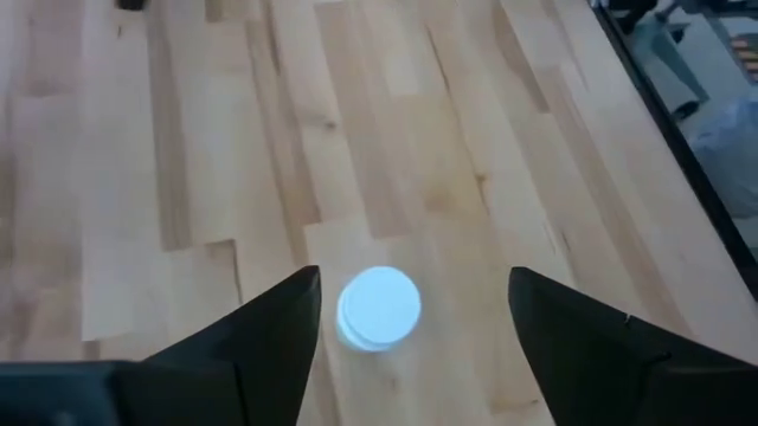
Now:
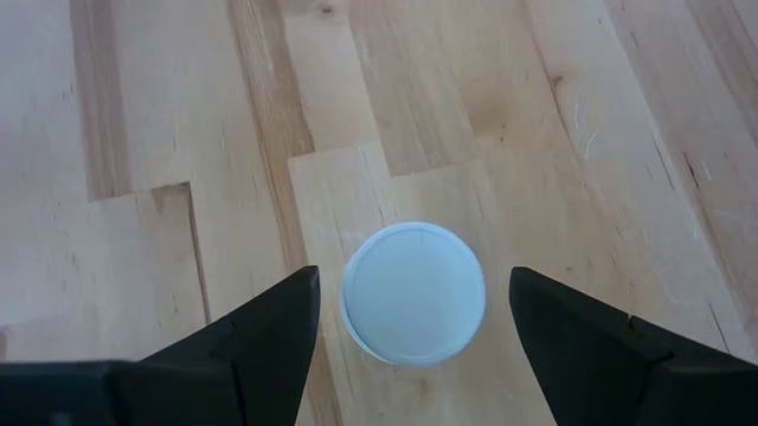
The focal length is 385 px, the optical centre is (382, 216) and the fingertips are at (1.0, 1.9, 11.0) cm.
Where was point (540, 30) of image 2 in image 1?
[471, 145]
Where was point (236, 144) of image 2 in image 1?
[267, 214]
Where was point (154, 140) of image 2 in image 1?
[209, 209]
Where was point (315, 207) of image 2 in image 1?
[321, 259]
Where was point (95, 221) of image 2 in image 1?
[166, 266]
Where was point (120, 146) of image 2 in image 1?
[184, 212]
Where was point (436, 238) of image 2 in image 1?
[399, 278]
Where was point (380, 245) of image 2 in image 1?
[365, 281]
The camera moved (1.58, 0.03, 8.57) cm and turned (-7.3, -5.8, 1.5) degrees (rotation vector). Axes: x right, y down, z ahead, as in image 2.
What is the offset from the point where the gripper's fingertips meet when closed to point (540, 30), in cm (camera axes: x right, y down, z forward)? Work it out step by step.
Same point in image 1: (471, 145)
Lens distortion: small
With the camera's turn undone = (471, 145) rotated by (7.3, 5.8, -1.5) degrees = (514, 87)
Disparity in y = 87 - 30 = 57 px
Pixels from centre = 87 - 216 = -129 px
Depth = (focal length * move down - pixels from centre * move ahead) / disparity = (385 * 0.03 - (-129) * 8.57) / 57 = (11.55 - (-1105.53)) / 57 = 1117.08 / 57 = 19.6 cm
Right of the camera: about 8.2 cm
Down from the camera: about -9.6 cm
From the fingertips = (right, down, depth) - fingertips = (8.2, -9.6, 19.6) - (1.0, 1.9, 11.0) = (7.2, -11.5, 8.6) cm
Would the fingertips close on that exact spot? no
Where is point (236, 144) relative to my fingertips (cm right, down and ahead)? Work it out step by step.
Same point in image 1: (267, 214)
Lens distortion: small
With the camera's turn undone = (267, 214) rotated by (7.3, 5.8, -1.5) degrees = (307, 168)
Disparity in x = 307 - 236 = 71 px
Pixels from centre = 307 - 382 = -75 px
Depth = (focal length * move right - pixels from centre * move ahead) / disparity = (385 * 1.58 - (-75) * 8.57) / 71 = (608.3 - (-642.75)) / 71 = 1251.05 / 71 = 17.6 cm
Right of the camera = (x - centre x) * depth / focal length = (236 - 382) * 17.6 / 385 = -6.7 cm
Down from the camera = (y - centre y) * depth / focal length = (144 - 216) * 17.6 / 385 = -3.3 cm
From the fingertips = (right, down, depth) - fingertips = (-6.7, -3.3, 17.6) - (1.0, 1.9, 11.0) = (-7.7, -5.2, 6.6) cm
Would the fingertips close on that exact spot? no
